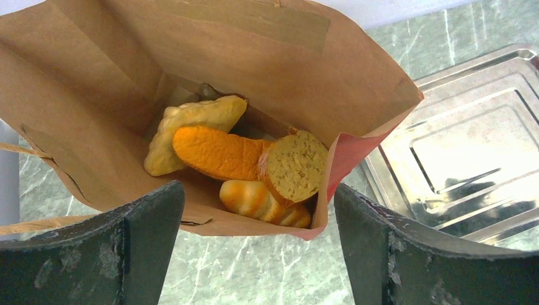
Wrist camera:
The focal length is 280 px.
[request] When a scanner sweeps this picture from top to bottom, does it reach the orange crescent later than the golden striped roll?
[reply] no
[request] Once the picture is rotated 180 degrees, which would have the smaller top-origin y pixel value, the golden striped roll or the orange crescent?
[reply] the golden striped roll
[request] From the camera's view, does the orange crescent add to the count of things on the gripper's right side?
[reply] no
